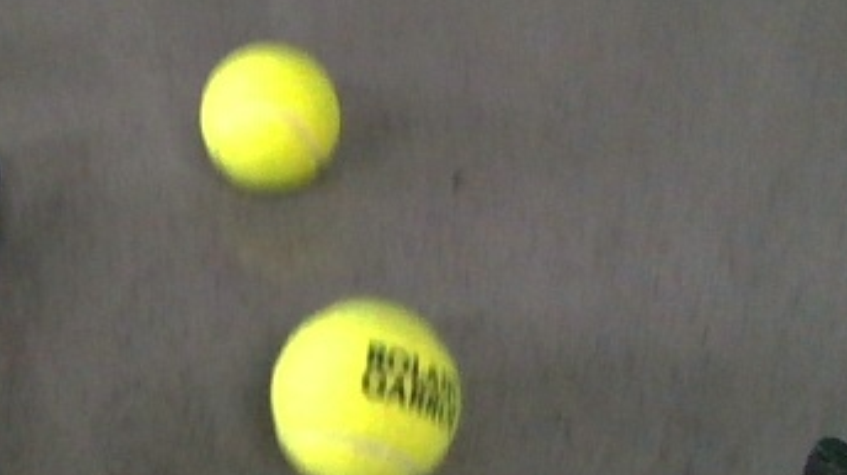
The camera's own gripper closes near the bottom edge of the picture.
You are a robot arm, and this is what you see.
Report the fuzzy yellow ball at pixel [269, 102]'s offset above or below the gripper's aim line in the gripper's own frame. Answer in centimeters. Down: 9.9 centimeters.
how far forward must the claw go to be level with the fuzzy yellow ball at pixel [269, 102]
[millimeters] 339 millimeters.
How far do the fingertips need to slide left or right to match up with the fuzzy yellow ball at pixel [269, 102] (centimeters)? Left: 1.8 centimeters.
